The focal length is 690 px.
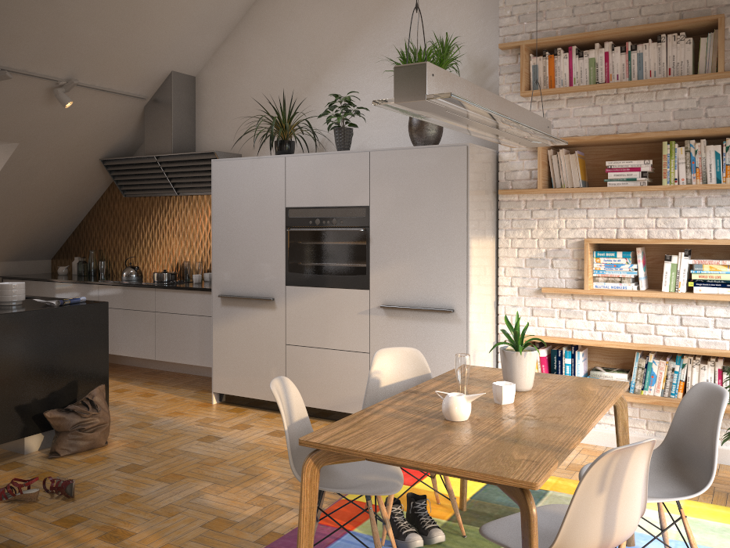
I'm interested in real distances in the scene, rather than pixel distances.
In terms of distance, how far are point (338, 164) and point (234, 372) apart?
6.21 ft

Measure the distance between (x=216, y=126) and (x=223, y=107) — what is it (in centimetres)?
19

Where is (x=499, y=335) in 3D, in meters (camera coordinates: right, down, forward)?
(0.97, 0.44, 4.99)

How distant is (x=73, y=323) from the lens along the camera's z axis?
4755mm

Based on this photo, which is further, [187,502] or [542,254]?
[542,254]

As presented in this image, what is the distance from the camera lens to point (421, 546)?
312 centimetres

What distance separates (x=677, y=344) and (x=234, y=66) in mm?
4516

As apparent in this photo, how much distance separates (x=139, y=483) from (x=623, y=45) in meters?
4.19

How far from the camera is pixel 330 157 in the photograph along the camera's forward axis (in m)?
5.04

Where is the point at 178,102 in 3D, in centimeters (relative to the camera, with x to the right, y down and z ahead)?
(-177, -163, 654)

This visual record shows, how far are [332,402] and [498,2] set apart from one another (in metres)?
3.13

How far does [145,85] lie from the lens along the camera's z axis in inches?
253

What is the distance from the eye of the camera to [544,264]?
15.7 ft

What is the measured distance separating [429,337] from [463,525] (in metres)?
1.55

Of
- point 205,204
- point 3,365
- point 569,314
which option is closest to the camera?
point 3,365

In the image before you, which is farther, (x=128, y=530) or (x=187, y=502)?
(x=187, y=502)

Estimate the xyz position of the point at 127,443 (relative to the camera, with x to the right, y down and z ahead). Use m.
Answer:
(-1.59, 1.13, 4.74)

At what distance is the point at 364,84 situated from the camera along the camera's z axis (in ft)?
18.9

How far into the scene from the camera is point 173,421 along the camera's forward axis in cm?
526

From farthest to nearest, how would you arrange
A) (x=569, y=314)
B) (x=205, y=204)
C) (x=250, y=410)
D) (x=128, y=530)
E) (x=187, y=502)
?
1. (x=205, y=204)
2. (x=250, y=410)
3. (x=569, y=314)
4. (x=187, y=502)
5. (x=128, y=530)

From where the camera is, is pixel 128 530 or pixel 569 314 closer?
pixel 128 530

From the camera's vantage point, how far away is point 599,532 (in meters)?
2.08

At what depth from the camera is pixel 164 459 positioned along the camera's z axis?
4423 millimetres
